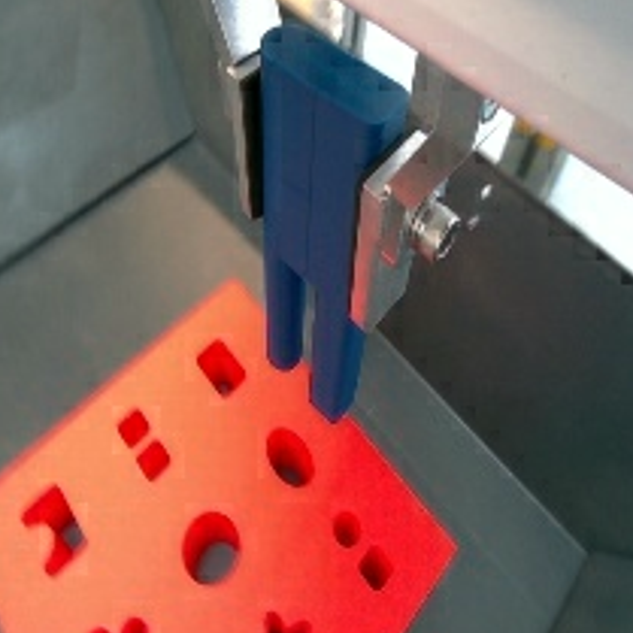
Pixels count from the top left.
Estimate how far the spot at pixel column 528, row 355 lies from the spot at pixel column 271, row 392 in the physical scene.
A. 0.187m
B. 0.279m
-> A.
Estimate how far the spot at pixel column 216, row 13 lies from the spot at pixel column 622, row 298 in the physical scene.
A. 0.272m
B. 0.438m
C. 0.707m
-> A.
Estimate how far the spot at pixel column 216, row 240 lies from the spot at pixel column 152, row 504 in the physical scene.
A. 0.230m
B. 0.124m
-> A.
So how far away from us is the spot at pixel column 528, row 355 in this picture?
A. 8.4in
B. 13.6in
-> B.
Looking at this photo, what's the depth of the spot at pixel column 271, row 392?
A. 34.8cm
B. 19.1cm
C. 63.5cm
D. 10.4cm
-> A.
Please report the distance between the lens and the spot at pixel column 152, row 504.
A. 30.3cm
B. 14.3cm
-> A.
